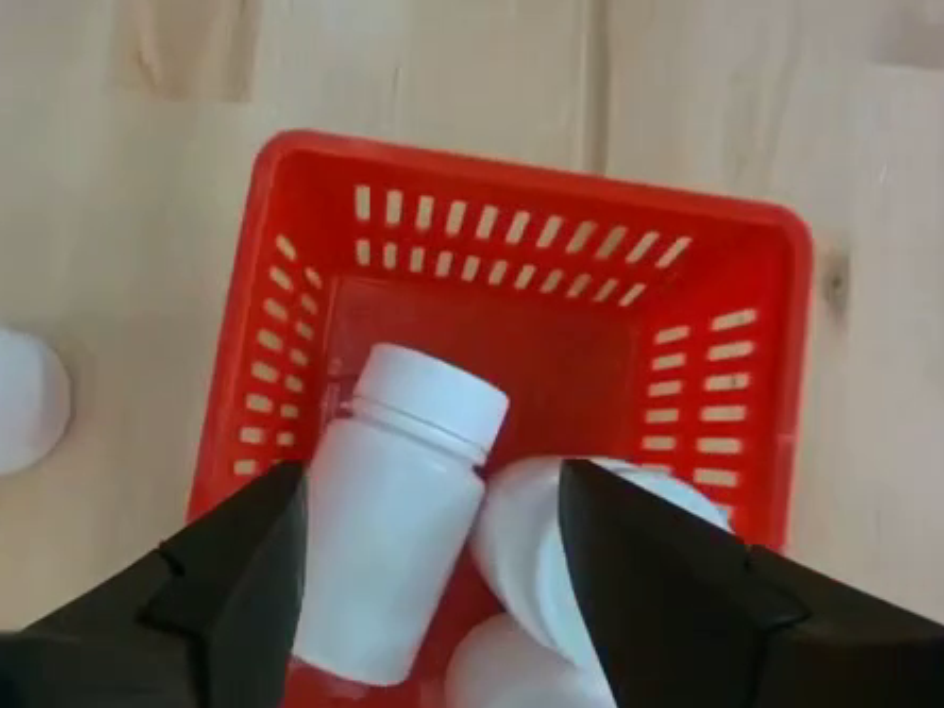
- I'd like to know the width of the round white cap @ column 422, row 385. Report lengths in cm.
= 1.3
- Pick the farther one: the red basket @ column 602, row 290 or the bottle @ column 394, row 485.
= red basket
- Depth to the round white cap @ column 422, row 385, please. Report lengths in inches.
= 5.9
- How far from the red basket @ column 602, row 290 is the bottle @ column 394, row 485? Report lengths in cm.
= 7.8
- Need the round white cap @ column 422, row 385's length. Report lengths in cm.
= 3.2
